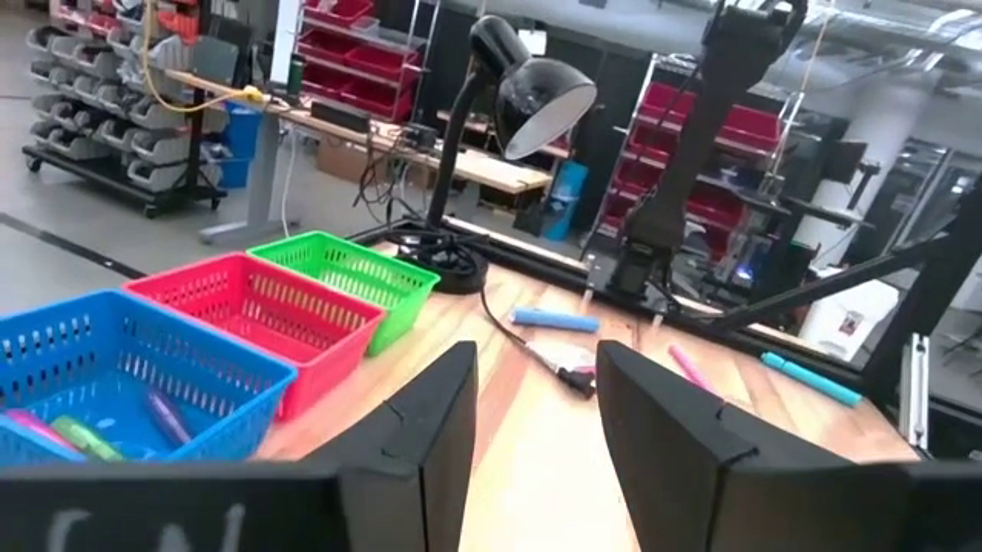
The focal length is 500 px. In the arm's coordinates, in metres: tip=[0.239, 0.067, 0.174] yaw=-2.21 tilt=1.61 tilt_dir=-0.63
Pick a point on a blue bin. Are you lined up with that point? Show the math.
Blue bin: at (108, 359)
Spot straight below the gripper: below the image
Gap right in the image ≈ -0.235 m
Gap up in the image ≈ 0.203 m
Image right, in the arm's axes = (cos(yaw), sin(yaw)) = (cos(-2.21), sin(-2.21)) = (-0.597, -0.803)
Image up, in the arm's axes = (-sin(yaw), cos(yaw)) = (0.803, -0.597)
Move = gap right × image right + gap up × image up = -0.235 × (-0.597, -0.803) + 0.203 × (0.803, -0.597) = (0.303, 0.068) m
Target = tip + move = (0.239, 0.067) + (0.303, 0.068) = (0.542, 0.135) m
Length of the move = √(0.303² + 0.068²) = 0.311 m
Lined up (within 0.02 m)? 0.311 ≥ 0.02, so no
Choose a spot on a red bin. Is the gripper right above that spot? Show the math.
Red bin: at (253, 307)
Spot straight below the gripper: below the image
Gap right in the image ≈ -0.187 m
Gap up in the image ≈ 0.314 m
Image right, in the arm's axes = (cos(yaw), sin(yaw)) = (cos(-2.21), sin(-2.21)) = (-0.597, -0.803)
Image up, in the arm's axes = (-sin(yaw), cos(yaw)) = (0.803, -0.597)
Move = gap right × image right + gap up × image up = -0.187 × (-0.597, -0.803) + 0.314 × (0.803, -0.597) = (0.364, -0.037) m
Target = tip + move = (0.239, 0.067) + (0.364, -0.037) = (0.603, 0.030) m
Length of the move = √(0.364² + (-0.037)²) = 0.366 m
Lined up (within 0.02 m)? 0.366 ≥ 0.02, so no
